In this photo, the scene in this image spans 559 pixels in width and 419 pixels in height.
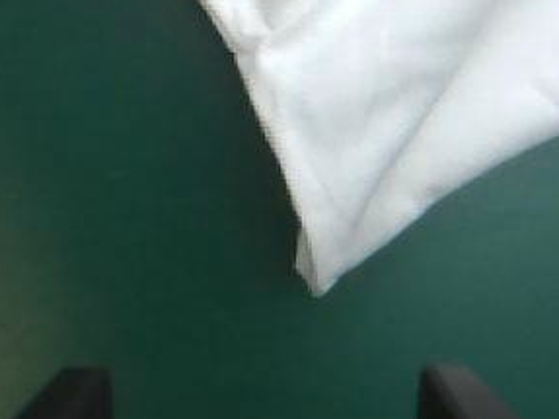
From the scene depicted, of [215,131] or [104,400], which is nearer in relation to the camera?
[104,400]

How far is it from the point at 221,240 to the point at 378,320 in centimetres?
4.5

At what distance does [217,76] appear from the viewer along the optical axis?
9.16 inches

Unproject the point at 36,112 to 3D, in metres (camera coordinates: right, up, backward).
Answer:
(-0.059, 0.024, -0.233)

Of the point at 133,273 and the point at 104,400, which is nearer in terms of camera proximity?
the point at 104,400

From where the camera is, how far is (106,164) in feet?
0.774

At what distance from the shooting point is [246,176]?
23.7 centimetres

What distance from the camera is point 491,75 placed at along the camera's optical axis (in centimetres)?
22.5

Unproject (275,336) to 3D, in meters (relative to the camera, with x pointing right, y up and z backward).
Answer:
(-0.001, -0.032, -0.245)

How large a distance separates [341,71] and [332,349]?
7.7 centimetres

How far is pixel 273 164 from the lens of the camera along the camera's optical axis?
237 mm

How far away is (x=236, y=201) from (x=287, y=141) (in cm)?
3.6

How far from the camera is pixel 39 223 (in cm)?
23.7

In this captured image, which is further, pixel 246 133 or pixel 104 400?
pixel 246 133

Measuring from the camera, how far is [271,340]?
0.245 meters

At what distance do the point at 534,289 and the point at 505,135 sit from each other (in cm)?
4.1

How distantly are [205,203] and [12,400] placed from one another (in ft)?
0.229

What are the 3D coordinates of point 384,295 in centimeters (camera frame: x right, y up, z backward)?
(2.6, -2.2, -24.3)

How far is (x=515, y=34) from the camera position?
0.224m

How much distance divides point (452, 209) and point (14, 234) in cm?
10.9

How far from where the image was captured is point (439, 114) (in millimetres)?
224
